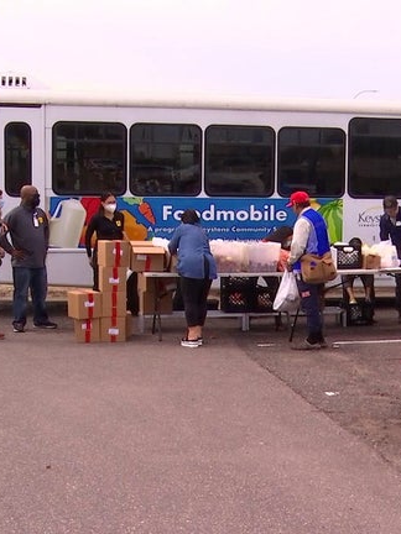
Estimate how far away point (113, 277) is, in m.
10.648
